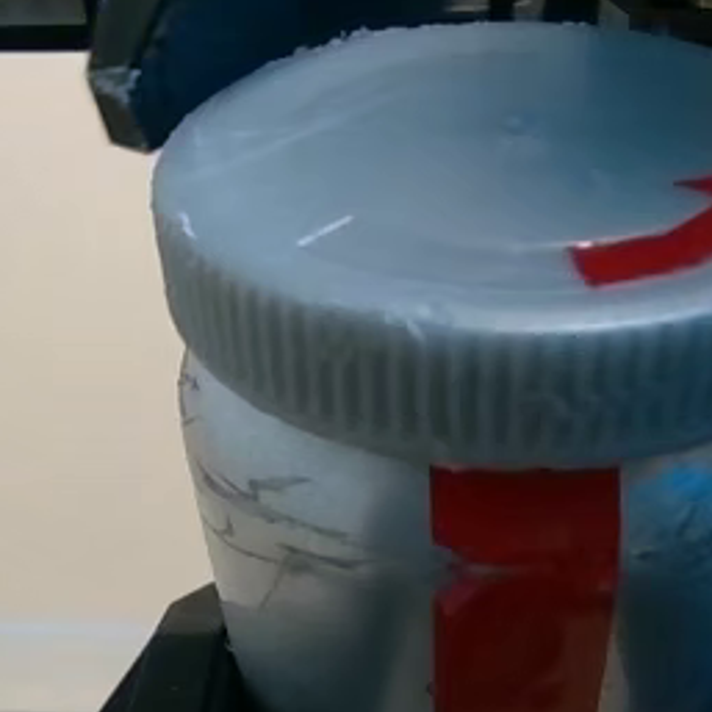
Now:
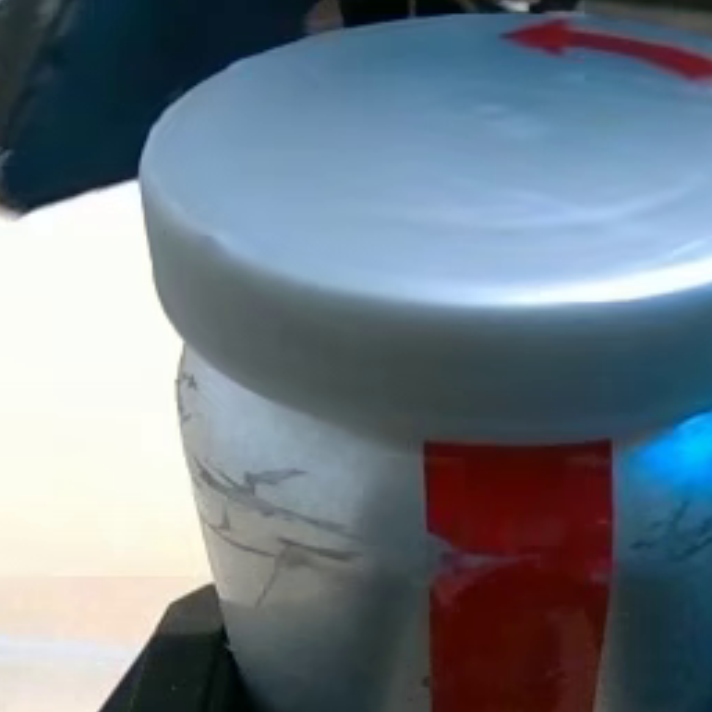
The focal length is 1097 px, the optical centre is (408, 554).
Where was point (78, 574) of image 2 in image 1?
[65, 556]
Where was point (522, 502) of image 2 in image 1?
moved
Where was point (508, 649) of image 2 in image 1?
moved
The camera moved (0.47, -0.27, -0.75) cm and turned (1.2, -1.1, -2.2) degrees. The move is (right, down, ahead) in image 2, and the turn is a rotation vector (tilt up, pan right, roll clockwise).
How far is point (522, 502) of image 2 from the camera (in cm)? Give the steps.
Same point in image 1: it moved, so can't triangulate
Estimated depth ≈ 7.2 cm
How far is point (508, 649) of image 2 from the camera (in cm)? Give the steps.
Same point in image 1: it moved, so can't triangulate
Estimated depth ≈ 8.0 cm
